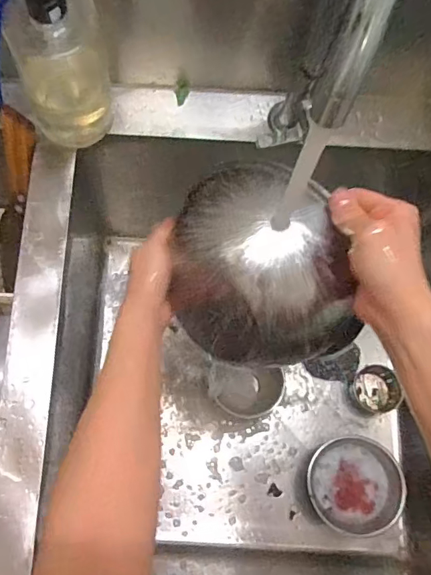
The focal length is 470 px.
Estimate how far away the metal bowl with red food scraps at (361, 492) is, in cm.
70.0
